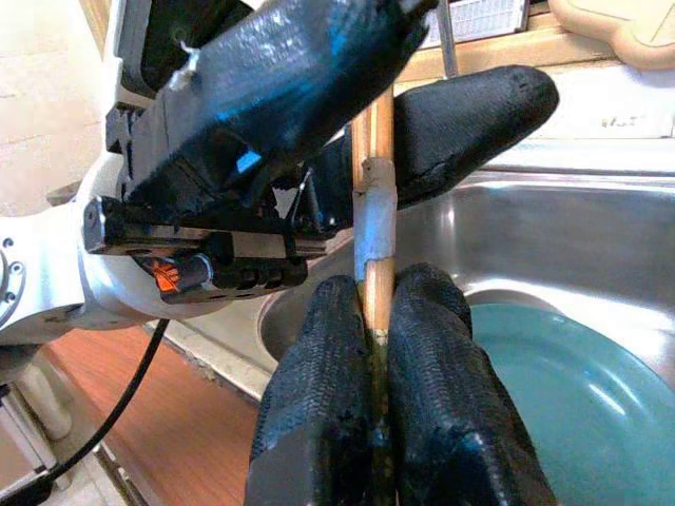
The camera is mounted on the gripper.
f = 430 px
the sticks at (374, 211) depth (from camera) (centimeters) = 9
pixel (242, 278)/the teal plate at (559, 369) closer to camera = pixel (242, 278)
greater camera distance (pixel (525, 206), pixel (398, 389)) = pixel (525, 206)
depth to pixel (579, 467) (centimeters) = 30
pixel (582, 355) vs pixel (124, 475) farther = pixel (582, 355)
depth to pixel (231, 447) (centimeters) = 24
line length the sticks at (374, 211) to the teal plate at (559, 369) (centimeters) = 35
